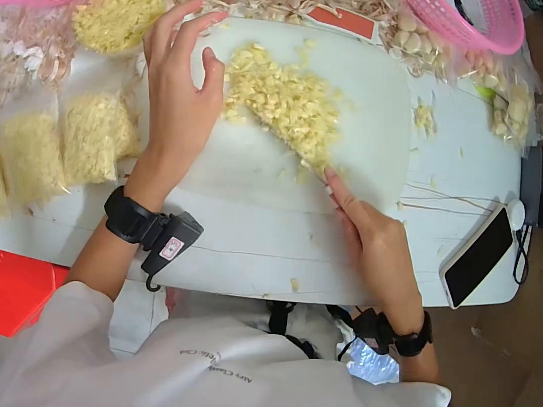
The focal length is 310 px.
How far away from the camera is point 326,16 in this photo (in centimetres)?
32.0

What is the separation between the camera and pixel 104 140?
0.263 meters

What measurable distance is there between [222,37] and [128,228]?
0.748 ft

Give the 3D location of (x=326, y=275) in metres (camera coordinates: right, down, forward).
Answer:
(0.066, 0.083, 0.354)

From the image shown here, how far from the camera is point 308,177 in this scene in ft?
1.101

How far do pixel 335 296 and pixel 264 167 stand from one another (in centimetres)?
17.6

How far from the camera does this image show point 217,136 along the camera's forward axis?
31.7 cm

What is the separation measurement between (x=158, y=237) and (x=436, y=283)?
0.372 meters

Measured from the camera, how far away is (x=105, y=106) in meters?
0.267

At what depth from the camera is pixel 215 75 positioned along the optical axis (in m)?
0.242

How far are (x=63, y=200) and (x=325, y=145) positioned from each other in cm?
30.3

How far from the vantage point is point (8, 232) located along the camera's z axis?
28.5cm

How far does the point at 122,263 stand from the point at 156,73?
0.188 m

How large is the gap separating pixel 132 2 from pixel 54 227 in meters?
0.273

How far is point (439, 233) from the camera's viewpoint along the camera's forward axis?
1.255 feet

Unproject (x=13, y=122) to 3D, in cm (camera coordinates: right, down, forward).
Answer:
(-25.9, -8.8, 23.0)

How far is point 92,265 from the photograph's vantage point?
0.266 meters

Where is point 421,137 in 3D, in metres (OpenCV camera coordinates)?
(0.199, -0.083, 0.364)
